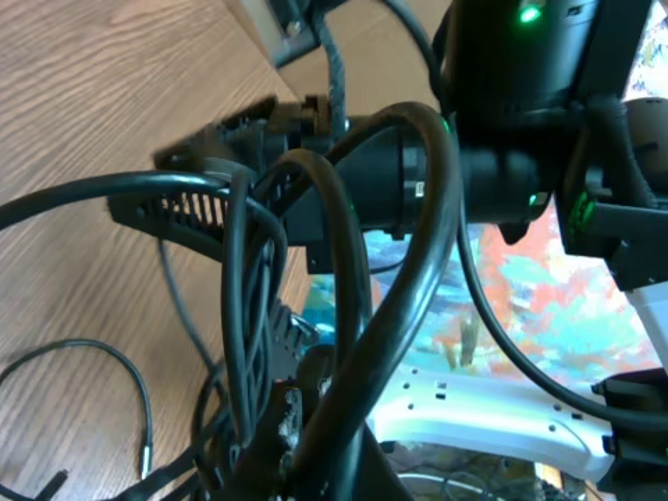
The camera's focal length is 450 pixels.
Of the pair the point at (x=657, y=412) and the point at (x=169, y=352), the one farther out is the point at (x=169, y=352).
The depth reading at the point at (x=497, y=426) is 36 cm.
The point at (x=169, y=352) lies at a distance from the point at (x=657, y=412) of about 41 cm.
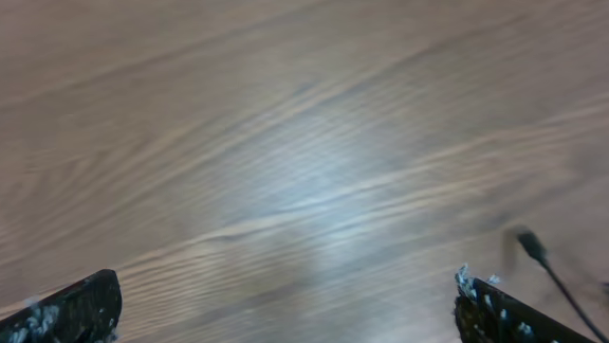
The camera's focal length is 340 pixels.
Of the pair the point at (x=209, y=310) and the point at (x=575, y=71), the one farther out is the point at (x=575, y=71).
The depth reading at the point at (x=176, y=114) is 37 cm.
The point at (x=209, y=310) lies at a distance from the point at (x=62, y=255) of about 16 cm.
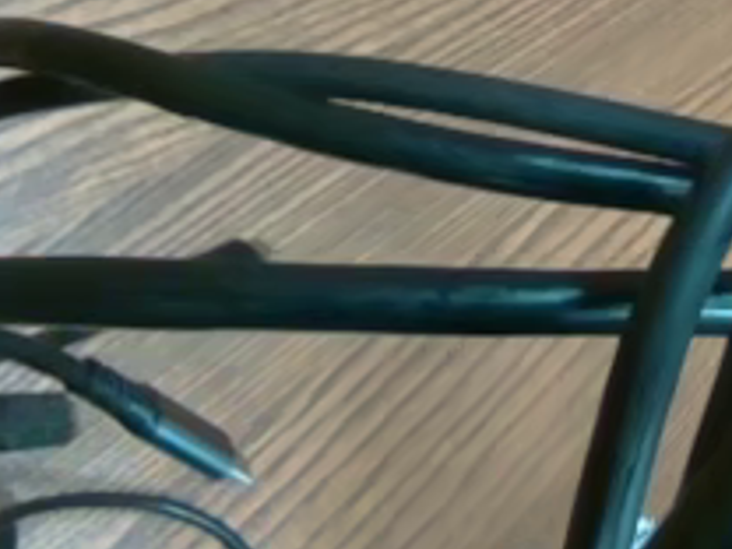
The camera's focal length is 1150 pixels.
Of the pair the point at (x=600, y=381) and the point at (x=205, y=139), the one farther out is the point at (x=600, y=381).
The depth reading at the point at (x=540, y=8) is 52 cm.
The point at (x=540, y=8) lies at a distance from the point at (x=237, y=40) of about 15 cm.
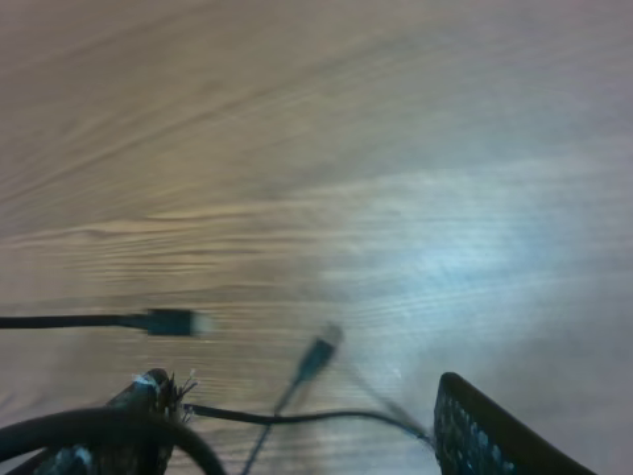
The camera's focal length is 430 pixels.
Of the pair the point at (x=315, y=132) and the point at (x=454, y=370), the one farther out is the point at (x=315, y=132).
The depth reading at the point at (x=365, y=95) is 34 cm.
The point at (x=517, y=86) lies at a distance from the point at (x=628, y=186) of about 10 cm.
